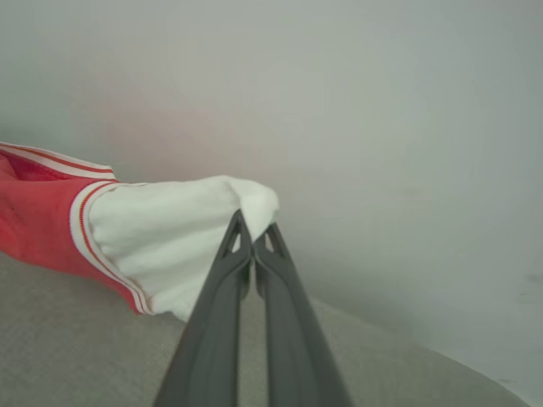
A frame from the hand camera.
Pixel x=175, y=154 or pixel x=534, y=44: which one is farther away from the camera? Pixel x=175, y=154
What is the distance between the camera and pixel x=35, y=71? 40.2 cm
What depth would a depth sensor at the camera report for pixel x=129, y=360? 21.3 cm
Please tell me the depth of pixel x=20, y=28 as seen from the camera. 36.5 cm
